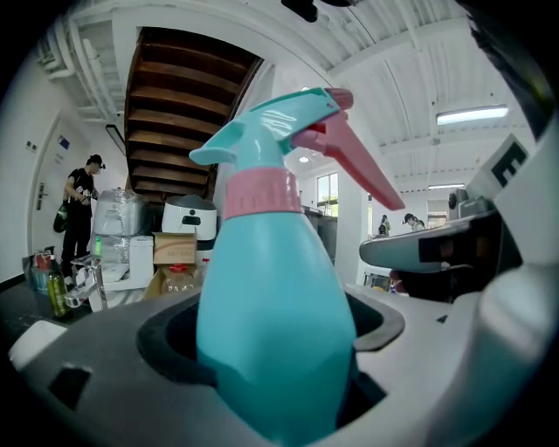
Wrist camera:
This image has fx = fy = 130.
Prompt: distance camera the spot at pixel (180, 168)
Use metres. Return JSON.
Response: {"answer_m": 1.588}

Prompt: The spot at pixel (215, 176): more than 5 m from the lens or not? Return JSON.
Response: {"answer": false}

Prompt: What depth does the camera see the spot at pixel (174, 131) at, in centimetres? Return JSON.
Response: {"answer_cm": 114.6}

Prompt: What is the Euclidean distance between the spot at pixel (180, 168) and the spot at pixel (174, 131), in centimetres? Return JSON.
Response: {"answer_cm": 56.8}

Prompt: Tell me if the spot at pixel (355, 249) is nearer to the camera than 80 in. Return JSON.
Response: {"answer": true}

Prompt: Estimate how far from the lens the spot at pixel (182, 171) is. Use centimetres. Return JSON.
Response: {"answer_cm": 165.5}

